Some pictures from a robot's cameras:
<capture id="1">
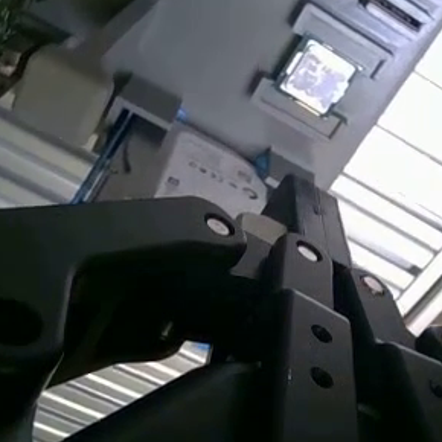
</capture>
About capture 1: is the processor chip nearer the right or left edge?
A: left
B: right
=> B
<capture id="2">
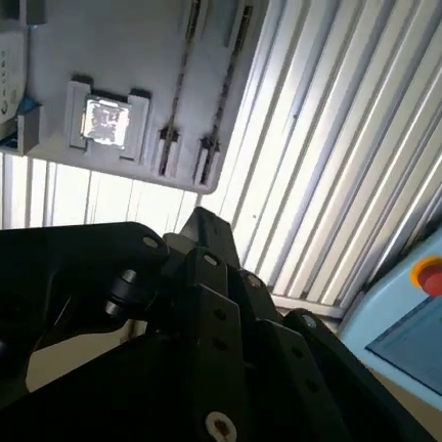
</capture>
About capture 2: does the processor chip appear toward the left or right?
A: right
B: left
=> B
